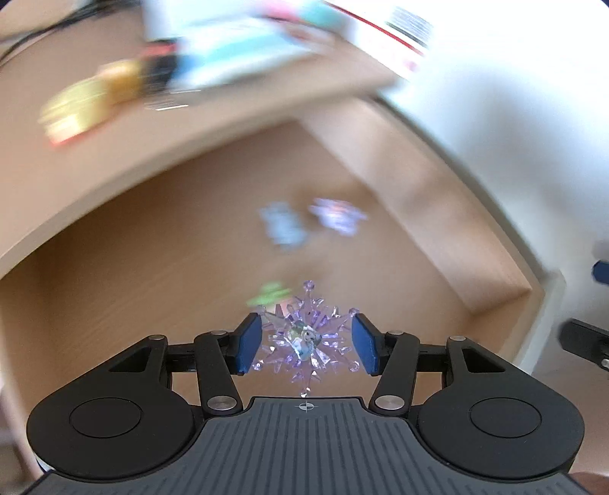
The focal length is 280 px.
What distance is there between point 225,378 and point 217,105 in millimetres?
173

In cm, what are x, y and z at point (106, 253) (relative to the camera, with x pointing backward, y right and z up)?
(-23.1, -19.8, -0.3)

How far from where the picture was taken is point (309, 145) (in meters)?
0.33

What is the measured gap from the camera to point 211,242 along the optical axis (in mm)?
258

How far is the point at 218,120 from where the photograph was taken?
17.2 centimetres

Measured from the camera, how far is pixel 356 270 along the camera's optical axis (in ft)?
0.89

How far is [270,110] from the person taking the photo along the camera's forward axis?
19.2 centimetres

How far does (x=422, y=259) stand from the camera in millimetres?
292

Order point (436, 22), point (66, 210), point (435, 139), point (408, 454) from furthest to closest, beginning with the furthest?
point (435, 139) > point (436, 22) > point (66, 210) > point (408, 454)

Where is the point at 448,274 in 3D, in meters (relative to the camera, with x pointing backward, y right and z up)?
(-0.284, 0.152, -0.027)

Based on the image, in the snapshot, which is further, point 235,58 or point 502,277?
point 502,277

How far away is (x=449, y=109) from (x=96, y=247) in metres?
0.38

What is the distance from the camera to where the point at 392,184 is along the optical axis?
28.9 cm

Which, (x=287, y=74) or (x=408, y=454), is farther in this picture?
(x=287, y=74)

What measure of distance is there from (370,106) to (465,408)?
0.27 m

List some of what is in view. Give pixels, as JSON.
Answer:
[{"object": "purple crystal snowflake", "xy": [306, 338]}]

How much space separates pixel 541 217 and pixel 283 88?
0.27 m

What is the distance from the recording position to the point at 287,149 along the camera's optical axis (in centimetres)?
31.9
